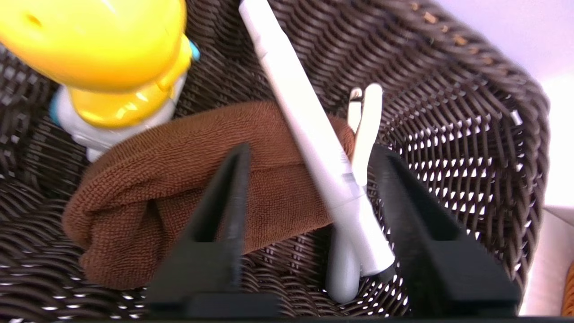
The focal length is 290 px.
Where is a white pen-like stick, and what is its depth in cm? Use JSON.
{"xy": [325, 159], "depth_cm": 13.2}
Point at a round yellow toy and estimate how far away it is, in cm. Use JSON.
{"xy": [110, 46], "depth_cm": 8.2}
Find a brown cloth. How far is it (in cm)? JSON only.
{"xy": [158, 168], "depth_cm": 10.8}
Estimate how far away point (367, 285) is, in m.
0.21
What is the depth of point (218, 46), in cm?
20.7
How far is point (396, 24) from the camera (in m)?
0.16
